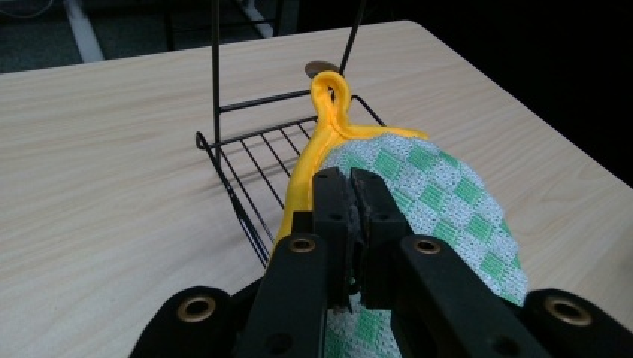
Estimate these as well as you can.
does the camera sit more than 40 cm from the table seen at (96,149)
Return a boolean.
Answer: False
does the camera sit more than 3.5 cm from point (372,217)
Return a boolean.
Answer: True
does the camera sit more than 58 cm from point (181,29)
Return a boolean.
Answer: True
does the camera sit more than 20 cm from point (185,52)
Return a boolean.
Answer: True
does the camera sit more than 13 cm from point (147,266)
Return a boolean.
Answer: True
